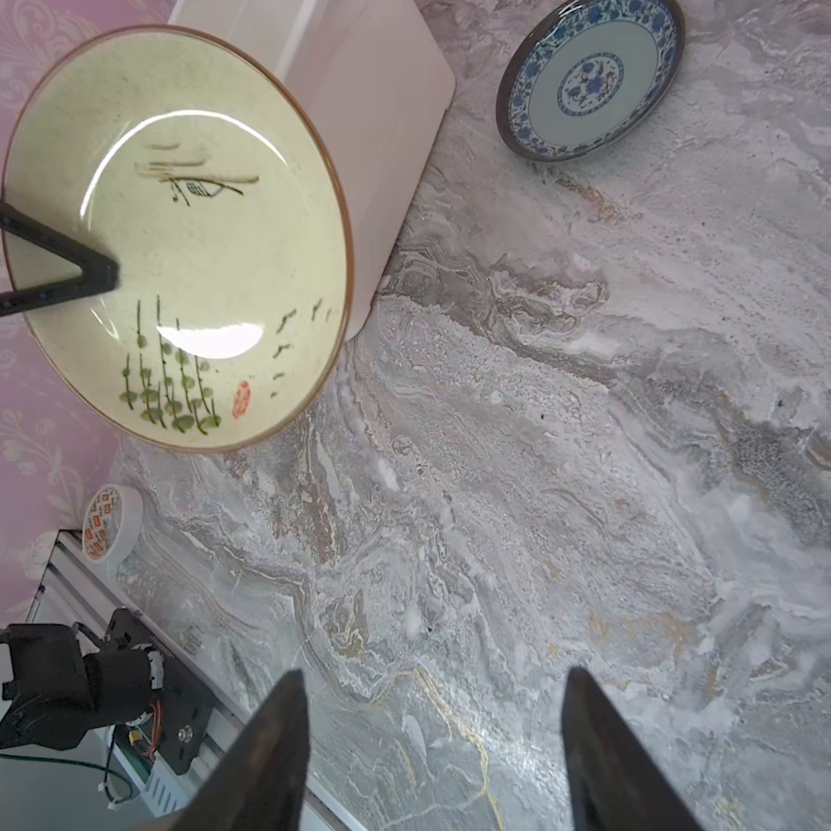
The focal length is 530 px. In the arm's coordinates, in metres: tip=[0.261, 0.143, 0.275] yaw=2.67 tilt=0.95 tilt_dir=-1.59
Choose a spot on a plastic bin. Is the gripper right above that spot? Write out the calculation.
Plastic bin: at (366, 101)
Spot straight below the gripper: (673, 641)
Gap right in the picture ≈ -0.160 m
Gap up in the picture ≈ 0.381 m
Picture right, in the arm's axes = (cos(yaw), sin(yaw)) = (cos(2.67), sin(2.67)) = (-0.891, 0.454)
Picture up, in the arm's axes = (-sin(yaw), cos(yaw)) = (-0.454, -0.891)
Move = gap right × picture right + gap up × picture up = -0.160 × (-0.891, 0.454) + 0.381 × (-0.454, -0.891) = (-0.030, -0.412) m
Target = tip + move = (0.261, 0.143) + (-0.030, -0.412) = (0.231, -0.269) m
Length of the move = √((-0.030)² + (-0.412)²) = 0.413 m
Lined up (within 0.02 m)? 0.413 ≥ 0.02, so no
